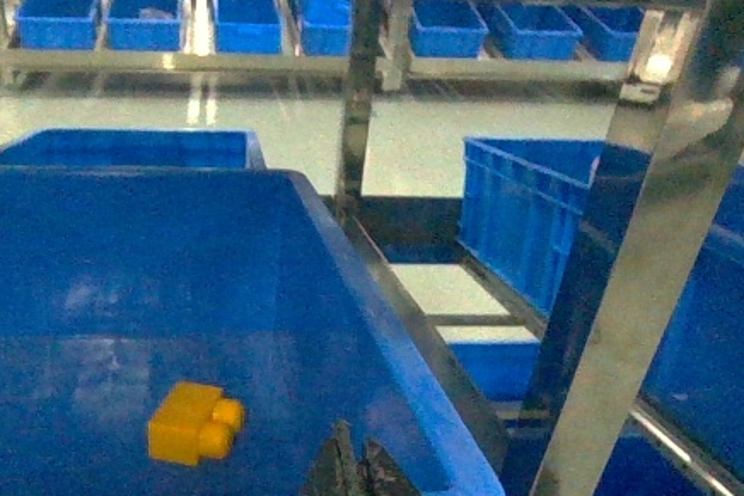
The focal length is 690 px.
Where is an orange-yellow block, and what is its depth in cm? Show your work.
Location: (195, 425)
Endpoints: (155, 417), (237, 431)
Span in the image = √((237 - 155)² + (431 - 417)²) = 83 px
Actual span ≈ 6.3 cm
Depth = focal length · actual span / span in the image = 690 · 6.3 / 83 = 52.4 cm
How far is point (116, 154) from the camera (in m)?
1.067
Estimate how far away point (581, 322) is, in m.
0.329
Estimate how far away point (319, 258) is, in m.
0.475
